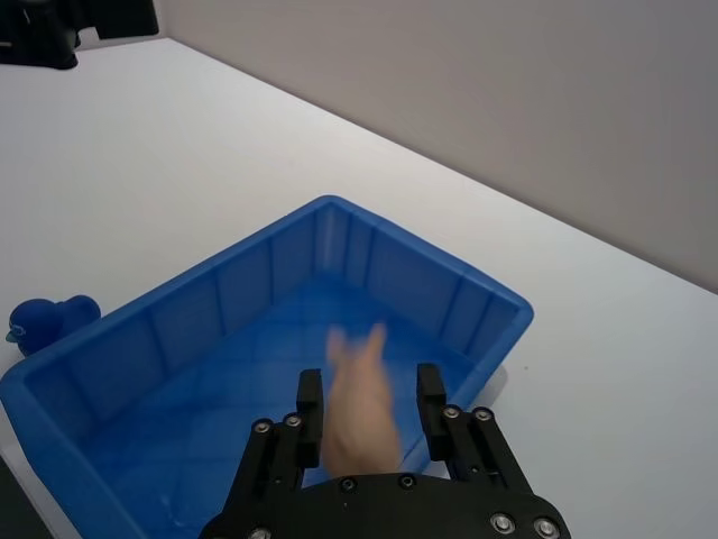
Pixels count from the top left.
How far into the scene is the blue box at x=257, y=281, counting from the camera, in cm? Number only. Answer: 31
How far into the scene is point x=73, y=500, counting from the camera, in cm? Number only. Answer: 17
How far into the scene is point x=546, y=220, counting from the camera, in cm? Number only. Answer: 48
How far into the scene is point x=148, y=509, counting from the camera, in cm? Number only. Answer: 23
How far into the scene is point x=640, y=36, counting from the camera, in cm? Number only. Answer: 38
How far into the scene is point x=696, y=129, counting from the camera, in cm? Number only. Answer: 38
